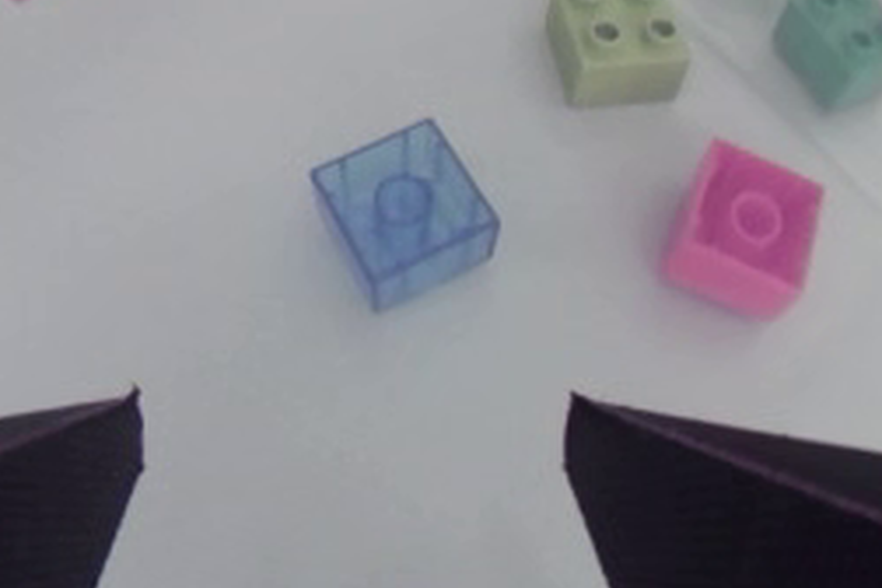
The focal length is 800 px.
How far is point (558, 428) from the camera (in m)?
0.170
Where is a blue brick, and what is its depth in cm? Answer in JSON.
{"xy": [414, 218], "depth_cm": 17.3}
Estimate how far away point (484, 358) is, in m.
0.179
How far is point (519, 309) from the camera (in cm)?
18.4
